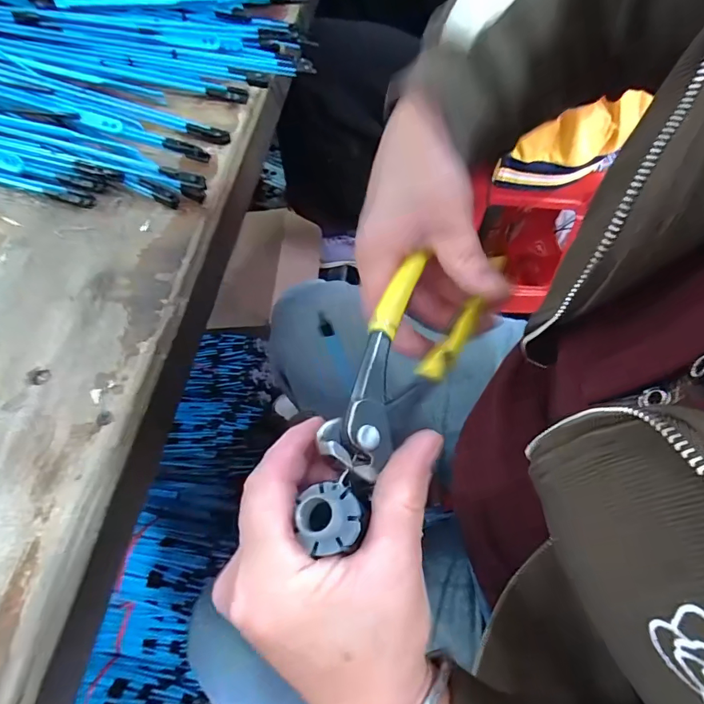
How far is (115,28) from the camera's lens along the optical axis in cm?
41.5

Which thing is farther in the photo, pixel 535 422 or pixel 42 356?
pixel 42 356

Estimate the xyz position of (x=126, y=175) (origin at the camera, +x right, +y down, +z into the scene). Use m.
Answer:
(-0.161, -0.129, 0.344)

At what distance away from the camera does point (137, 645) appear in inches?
28.85

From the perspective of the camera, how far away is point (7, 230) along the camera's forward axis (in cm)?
34.1

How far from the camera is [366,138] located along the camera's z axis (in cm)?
66.3

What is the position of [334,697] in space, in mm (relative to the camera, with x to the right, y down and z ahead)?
(-5, 118, 147)

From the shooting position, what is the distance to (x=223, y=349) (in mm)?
811

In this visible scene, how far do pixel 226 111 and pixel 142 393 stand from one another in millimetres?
262

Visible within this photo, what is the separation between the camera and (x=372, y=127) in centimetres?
64.1

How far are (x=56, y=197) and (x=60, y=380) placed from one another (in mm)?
154

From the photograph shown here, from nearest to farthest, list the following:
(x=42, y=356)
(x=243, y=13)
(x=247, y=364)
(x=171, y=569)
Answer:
(x=42, y=356) → (x=243, y=13) → (x=171, y=569) → (x=247, y=364)

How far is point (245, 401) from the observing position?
0.833 m

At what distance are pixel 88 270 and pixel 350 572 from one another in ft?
0.908

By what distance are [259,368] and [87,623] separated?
0.595 metres

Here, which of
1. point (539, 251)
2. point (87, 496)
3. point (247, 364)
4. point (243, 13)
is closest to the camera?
point (87, 496)

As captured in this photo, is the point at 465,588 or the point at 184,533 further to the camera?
the point at 184,533

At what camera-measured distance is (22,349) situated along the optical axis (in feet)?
0.966

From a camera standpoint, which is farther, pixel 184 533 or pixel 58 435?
pixel 184 533

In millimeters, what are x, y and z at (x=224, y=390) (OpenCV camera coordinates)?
(-224, 72, 831)

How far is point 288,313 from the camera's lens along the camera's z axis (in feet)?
1.439

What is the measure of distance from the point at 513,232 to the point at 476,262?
100.9 centimetres

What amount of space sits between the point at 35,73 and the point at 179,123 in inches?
5.17
